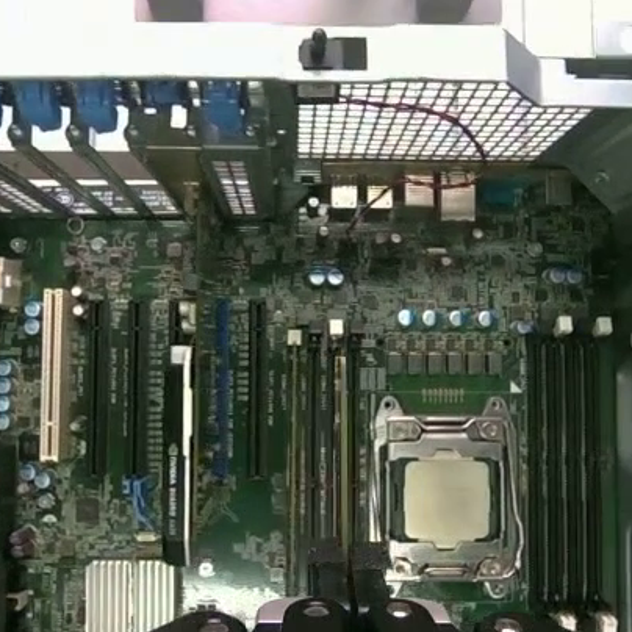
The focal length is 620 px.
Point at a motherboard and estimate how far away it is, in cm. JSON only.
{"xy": [233, 399], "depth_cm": 32.0}
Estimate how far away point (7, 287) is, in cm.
30.2
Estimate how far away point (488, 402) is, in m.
0.322
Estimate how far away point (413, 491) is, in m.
0.311
